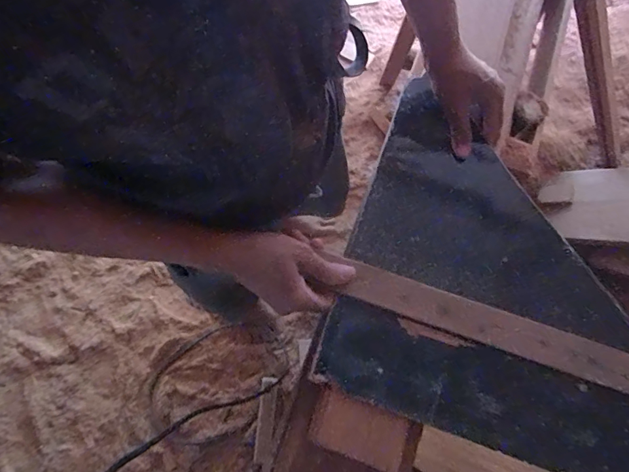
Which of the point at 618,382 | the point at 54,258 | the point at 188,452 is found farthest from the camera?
the point at 54,258

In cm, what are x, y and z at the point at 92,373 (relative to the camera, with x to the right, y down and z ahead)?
(-59.2, 36.3, 115.9)

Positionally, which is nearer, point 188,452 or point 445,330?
point 445,330

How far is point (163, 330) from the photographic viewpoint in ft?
3.89

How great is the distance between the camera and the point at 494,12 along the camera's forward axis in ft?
1.96

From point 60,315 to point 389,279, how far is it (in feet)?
3.54

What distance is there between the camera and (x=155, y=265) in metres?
1.23

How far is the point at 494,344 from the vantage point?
455 millimetres

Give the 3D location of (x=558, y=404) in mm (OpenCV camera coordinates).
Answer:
(249, 170, 446)

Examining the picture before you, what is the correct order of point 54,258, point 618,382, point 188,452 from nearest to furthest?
point 618,382 < point 188,452 < point 54,258

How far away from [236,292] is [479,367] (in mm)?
862

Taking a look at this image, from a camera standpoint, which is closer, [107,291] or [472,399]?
[472,399]

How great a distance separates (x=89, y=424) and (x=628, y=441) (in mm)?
1163

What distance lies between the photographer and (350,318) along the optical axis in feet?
1.54

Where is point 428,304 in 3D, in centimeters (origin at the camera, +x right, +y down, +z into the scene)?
(12.4, 7.2, 46.7)

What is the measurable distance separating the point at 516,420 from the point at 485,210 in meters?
0.23

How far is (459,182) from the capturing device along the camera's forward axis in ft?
1.71

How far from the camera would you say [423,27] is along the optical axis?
0.45m

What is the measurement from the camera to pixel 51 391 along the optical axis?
1143mm

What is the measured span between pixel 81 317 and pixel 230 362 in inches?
17.09

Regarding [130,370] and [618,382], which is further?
[130,370]

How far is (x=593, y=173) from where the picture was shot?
3.499ft

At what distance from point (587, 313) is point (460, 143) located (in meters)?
0.23
